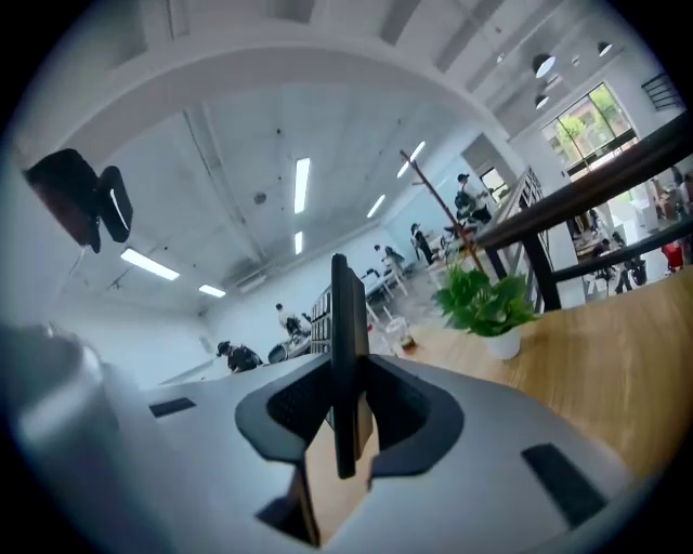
- Find the depth of the spot at pixel (x=231, y=307). [m]
- 4.53 m
- Which is further off, the spot at pixel (x=284, y=239) or the spot at pixel (x=221, y=350)?
- the spot at pixel (x=284, y=239)
- From where this photo was taken, how far away is the spot at pixel (x=238, y=298) (m)?
- 4.73 m
- Can you see whether the spot at pixel (x=253, y=290) or the spot at pixel (x=338, y=237) is farther from the camera?
- the spot at pixel (x=338, y=237)
- How far is the spot at pixel (x=221, y=350) away from the spot at pixel (x=284, y=239) (m)?
- 4.12 m
